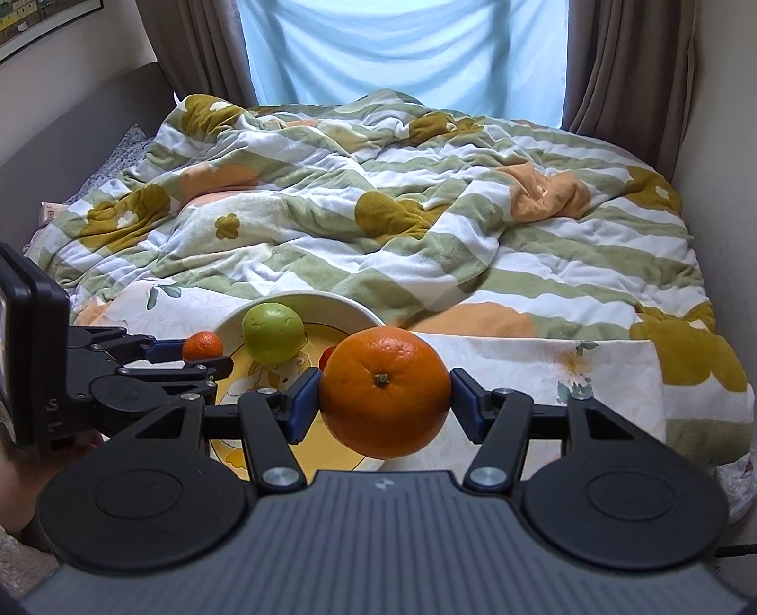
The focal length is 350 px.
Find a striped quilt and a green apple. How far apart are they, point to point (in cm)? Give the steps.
Striped quilt: at (453, 223), depth ≈ 60.6 cm
Green apple: at (272, 327), depth ≈ 27.6 cm
Offset in the image plane ≈ 26.0 cm
Depth offset = 60.6 - 27.6 = 33.0 cm
Total distance = √(offset in the image plane² + depth offset²) = √(26.0² + 33.0²) = 42.0 cm
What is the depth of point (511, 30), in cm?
94.7
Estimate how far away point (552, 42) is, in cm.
92.7
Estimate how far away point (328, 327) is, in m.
0.320
